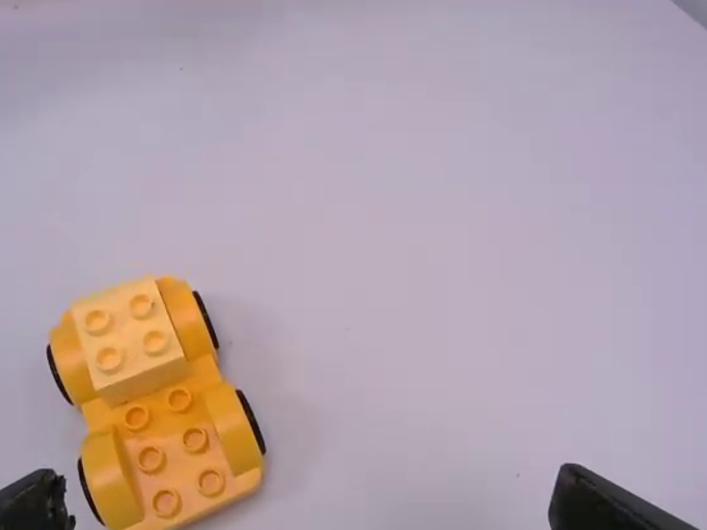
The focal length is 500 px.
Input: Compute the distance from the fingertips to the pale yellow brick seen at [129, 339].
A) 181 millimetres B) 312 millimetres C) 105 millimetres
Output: C
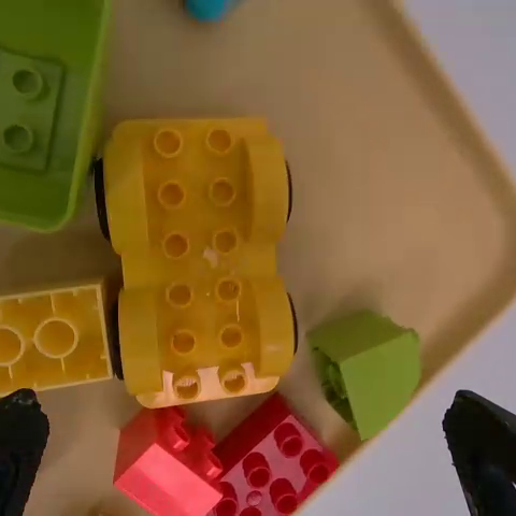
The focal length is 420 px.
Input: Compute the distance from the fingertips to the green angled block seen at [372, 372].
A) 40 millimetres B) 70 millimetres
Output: B
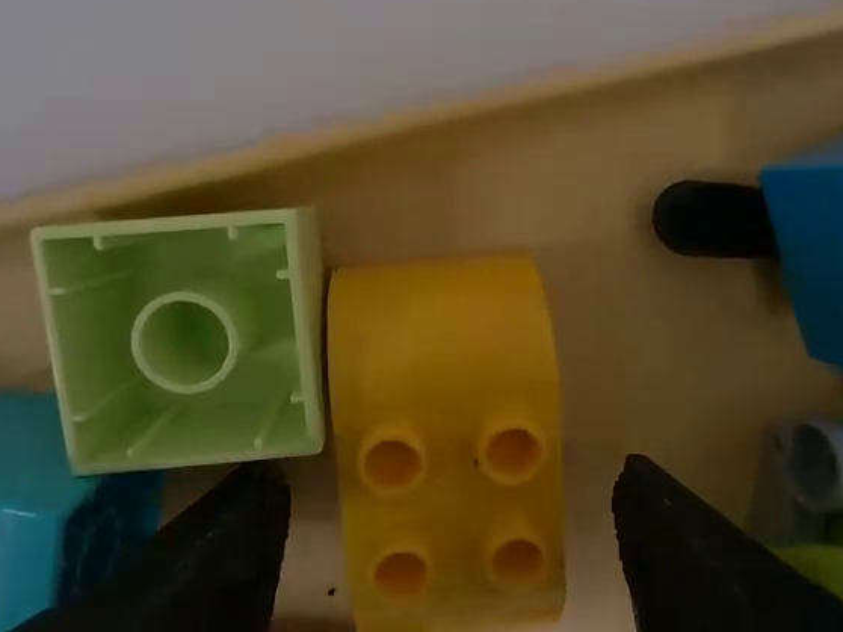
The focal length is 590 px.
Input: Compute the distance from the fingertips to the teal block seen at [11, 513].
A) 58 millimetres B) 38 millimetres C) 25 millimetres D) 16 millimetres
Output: A
